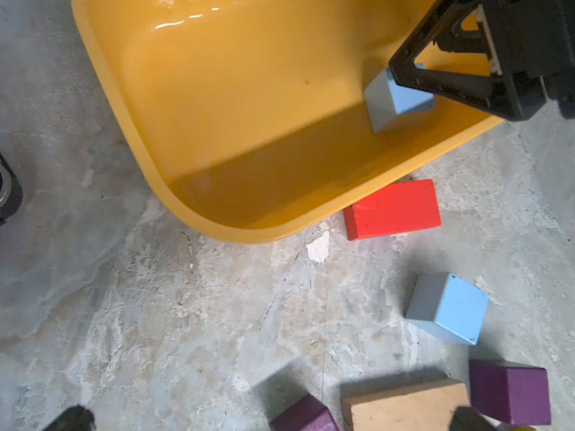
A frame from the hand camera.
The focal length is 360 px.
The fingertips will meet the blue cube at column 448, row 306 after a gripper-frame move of 10.3 cm right, 4.9 cm down and 10.1 cm forward.
